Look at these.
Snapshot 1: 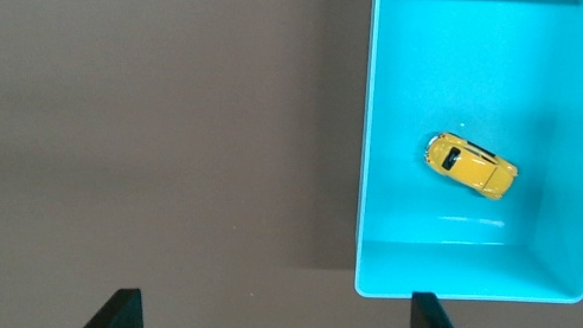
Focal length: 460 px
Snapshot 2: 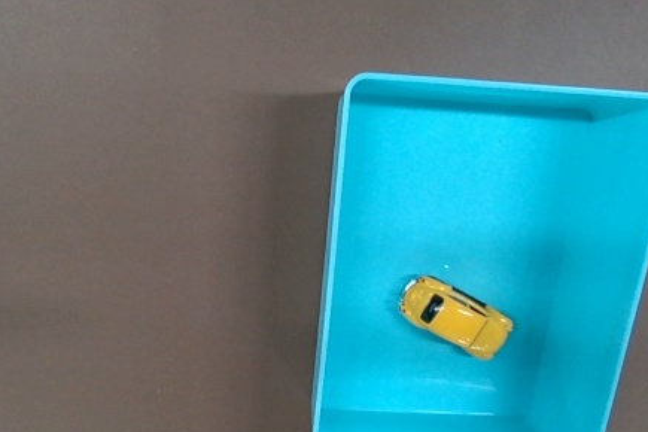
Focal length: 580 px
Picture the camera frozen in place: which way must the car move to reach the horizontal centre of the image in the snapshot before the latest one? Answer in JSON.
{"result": "left"}
